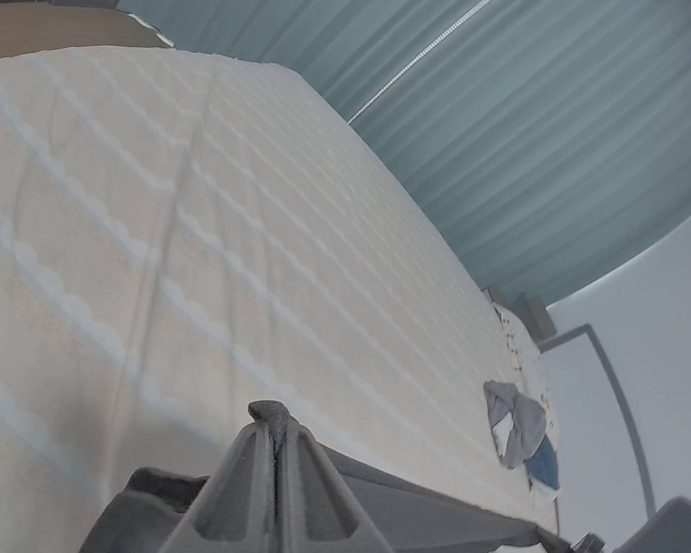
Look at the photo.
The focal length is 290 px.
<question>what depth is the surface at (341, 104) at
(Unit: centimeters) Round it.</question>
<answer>137 cm, roughly.</answer>
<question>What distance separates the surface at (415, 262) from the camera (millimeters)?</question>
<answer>About 792 mm.</answer>
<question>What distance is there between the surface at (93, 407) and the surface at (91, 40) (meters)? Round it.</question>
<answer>~1.72 m</answer>
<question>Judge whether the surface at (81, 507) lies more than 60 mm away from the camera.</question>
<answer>Yes</answer>
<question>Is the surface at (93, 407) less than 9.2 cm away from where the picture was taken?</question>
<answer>No</answer>
